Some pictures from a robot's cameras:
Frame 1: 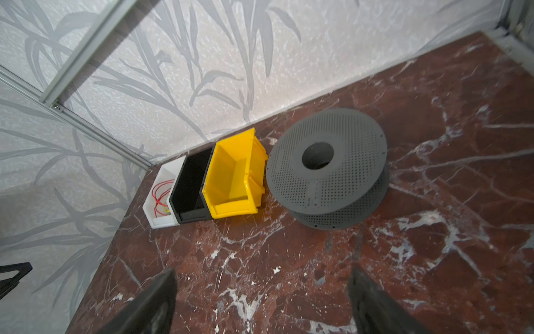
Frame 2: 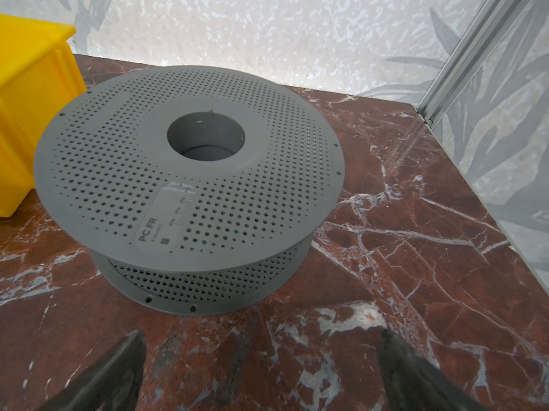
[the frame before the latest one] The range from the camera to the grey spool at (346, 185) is 10.6 inches.
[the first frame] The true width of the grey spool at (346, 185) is 7.6 inches.
